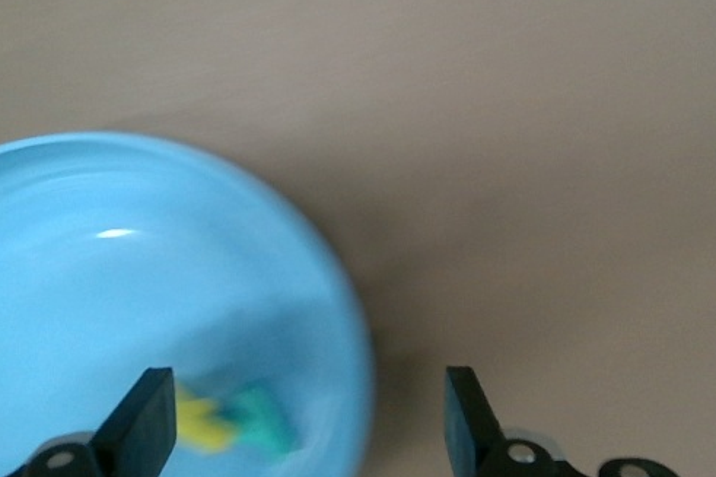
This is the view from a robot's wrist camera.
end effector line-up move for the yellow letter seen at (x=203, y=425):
1.8 inches left; 1.5 inches down
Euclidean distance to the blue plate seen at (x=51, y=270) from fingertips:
4.7 inches
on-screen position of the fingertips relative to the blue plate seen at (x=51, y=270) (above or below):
below
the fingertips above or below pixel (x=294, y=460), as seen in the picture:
above
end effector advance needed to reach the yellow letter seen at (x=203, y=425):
1.9 inches
